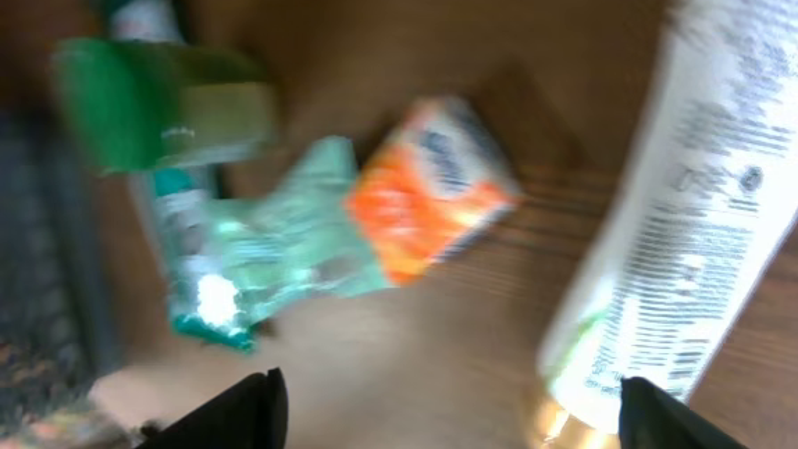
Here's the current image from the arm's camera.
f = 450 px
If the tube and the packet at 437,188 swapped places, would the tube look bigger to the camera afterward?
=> no
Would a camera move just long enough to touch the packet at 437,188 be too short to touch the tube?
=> no
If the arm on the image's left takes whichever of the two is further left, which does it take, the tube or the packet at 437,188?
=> the packet
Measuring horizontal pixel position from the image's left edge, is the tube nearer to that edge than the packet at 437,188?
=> no
